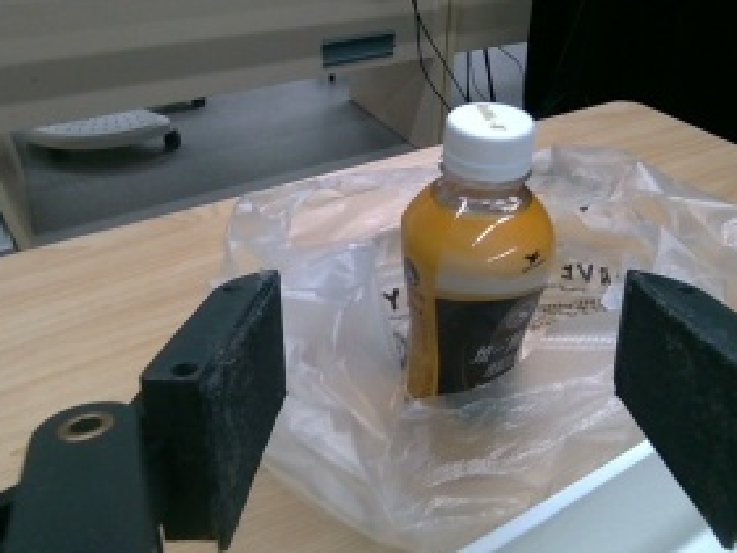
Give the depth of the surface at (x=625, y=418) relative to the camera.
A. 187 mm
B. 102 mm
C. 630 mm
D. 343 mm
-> A. 187 mm
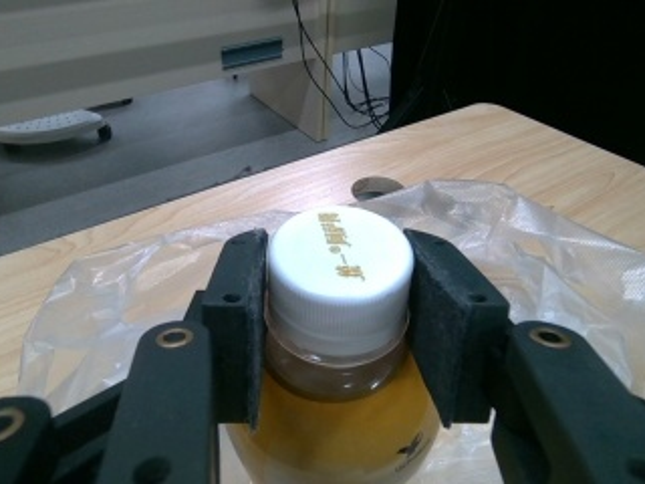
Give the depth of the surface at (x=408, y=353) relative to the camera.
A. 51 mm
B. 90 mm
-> B. 90 mm
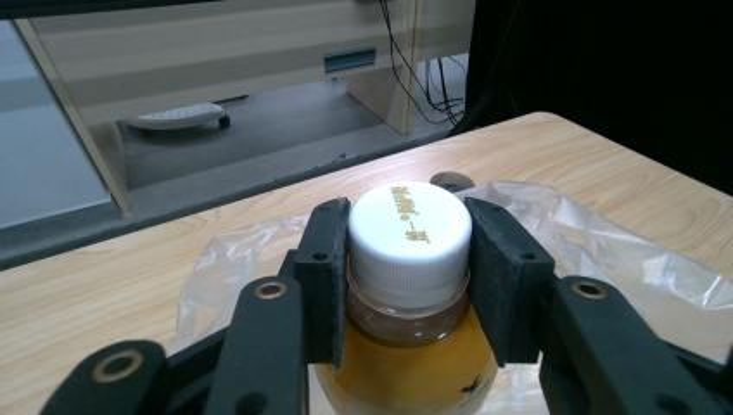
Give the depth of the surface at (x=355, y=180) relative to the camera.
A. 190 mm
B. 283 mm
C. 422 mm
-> C. 422 mm
